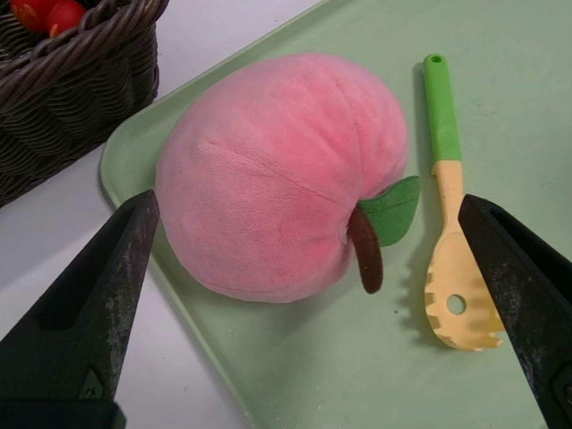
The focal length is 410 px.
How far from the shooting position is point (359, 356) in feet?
0.65

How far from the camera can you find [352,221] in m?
0.17

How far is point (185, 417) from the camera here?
0.19 m

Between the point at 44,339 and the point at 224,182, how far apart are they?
0.09m

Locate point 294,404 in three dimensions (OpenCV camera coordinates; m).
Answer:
(0.004, 0.091, 0.192)

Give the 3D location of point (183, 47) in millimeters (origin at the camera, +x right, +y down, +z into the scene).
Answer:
(-71, -115, 277)

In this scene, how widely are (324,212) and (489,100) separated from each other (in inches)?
6.32

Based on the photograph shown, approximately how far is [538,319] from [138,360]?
7.20 inches

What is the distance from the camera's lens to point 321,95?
15.4cm

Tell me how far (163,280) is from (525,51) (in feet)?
0.85

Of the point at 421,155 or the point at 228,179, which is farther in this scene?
the point at 421,155

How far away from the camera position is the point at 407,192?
0.581 ft

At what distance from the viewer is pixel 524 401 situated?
189 mm

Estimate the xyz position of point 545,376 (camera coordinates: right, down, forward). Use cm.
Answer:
(5.4, 3.4, 8.5)

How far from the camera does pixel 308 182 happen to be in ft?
0.48

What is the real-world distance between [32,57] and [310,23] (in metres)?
0.18

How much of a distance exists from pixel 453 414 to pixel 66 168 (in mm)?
253

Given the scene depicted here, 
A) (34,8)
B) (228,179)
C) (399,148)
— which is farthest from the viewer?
(34,8)

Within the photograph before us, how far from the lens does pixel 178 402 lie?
0.20 metres

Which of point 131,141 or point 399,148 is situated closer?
point 399,148

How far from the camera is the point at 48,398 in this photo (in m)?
0.06

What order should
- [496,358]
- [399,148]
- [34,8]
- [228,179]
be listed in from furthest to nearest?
[34,8] > [496,358] > [399,148] > [228,179]

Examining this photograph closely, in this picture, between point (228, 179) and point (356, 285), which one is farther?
point (356, 285)
